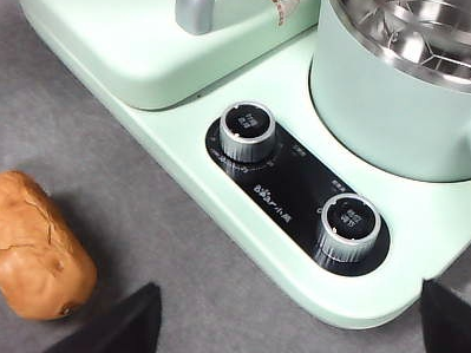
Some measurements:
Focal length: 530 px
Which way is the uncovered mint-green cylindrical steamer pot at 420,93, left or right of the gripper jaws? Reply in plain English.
The uncovered mint-green cylindrical steamer pot at 420,93 lies to the gripper's right.

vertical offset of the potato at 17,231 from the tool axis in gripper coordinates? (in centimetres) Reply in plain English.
In the gripper frame, the vertical correction needed to align with the potato at 17,231 is 6.4 centimetres down.

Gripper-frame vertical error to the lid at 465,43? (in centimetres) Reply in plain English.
For the arm to point straight at the lid at 465,43, its up/down shift in the end effector's frame is 3.6 centimetres up.

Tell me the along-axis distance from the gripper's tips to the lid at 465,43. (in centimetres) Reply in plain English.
Ignoring sideways offset, the lid at 465,43 is ahead of the fingertips along the gripper's axis by 16.3 centimetres.

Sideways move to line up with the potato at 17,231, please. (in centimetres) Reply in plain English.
The side offset from the fingertips to the potato at 17,231 works out to 15.0 centimetres left.

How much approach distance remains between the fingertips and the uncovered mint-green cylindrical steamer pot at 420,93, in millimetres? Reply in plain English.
The approach depth from the fingertips to the uncovered mint-green cylindrical steamer pot at 420,93 is about 165 millimetres.

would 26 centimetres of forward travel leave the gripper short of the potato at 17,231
no

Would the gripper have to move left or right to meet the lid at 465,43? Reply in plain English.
With respect to the fingers, the lid at 465,43 is located on the right.

